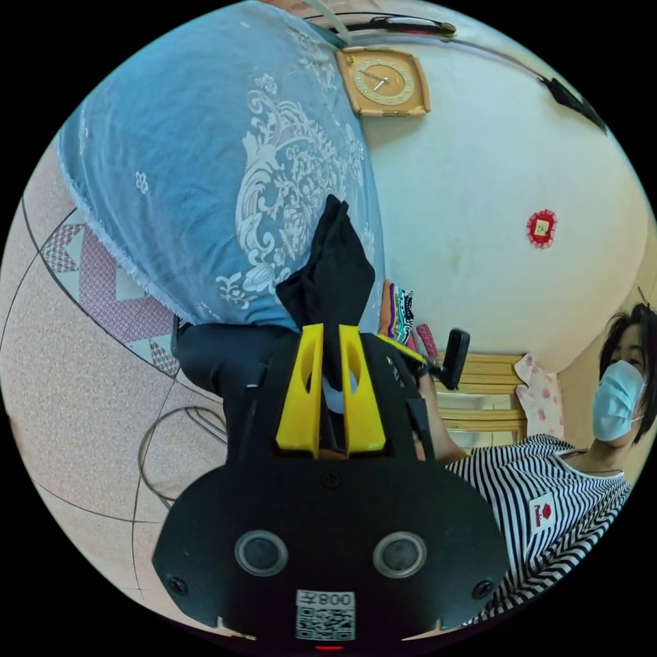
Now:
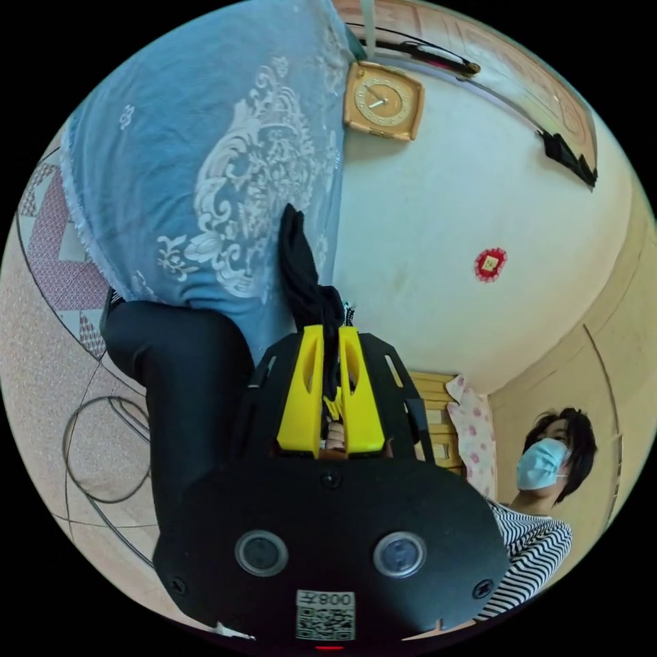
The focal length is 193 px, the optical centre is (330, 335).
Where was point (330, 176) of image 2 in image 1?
[359, 169]
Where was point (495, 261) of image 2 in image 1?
[545, 224]
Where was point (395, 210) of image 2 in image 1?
[433, 188]
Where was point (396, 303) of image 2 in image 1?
[454, 283]
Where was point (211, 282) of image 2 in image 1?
[272, 306]
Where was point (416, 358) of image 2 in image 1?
[483, 339]
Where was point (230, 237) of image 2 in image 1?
[279, 263]
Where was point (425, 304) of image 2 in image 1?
[484, 281]
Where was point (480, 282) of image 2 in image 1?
[536, 250]
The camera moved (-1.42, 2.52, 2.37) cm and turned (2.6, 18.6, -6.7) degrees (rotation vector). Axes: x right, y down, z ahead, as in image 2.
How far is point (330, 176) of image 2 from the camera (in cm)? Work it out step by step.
Match in image 1: (359, 169)
Lens distortion: too large to triangulate
Estimated depth: about 84.2 cm
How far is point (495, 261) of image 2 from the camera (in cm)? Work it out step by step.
Match in image 1: (545, 224)
Lens distortion: too large to triangulate
Estimated depth: about 138.1 cm
